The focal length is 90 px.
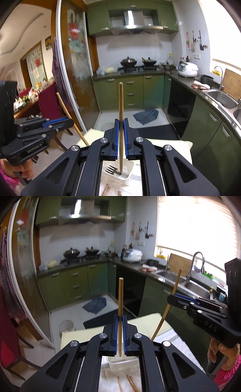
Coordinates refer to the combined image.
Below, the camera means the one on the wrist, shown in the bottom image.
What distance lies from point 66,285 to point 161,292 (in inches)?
55.69

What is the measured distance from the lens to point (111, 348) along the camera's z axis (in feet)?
0.225

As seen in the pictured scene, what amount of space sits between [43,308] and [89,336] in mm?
1247

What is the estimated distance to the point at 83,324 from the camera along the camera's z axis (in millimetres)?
1327

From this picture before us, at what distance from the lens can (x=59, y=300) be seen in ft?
4.597

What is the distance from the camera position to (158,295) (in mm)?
956

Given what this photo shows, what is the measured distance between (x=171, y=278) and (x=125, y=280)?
2.167 ft

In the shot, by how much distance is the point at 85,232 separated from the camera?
1544mm

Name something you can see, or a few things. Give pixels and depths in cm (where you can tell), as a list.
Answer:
- patterned cloth (174,345)
- blue rag (96,304): 174.6 cm
- white plastic basket (114,366): 20.3 cm
- pale yellow mat (84,336): 40.6 cm
- upright wooden chopstick (121,295): 11.5 cm
- sink (194,285): 88.0 cm

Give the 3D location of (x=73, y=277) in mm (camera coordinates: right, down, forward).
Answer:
(-767, -287, 1383)

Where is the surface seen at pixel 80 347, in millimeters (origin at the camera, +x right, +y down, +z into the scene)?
(-35, 46, 67)

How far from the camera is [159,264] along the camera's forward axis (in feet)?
4.505

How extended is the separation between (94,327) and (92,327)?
2.6 cm

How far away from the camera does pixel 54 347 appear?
34.36 inches

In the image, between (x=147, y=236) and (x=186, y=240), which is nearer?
(x=186, y=240)

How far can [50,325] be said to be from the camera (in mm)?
1135

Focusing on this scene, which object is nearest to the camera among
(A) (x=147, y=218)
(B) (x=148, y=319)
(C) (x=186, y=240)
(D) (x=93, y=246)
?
(B) (x=148, y=319)

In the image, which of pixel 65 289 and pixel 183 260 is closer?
pixel 183 260
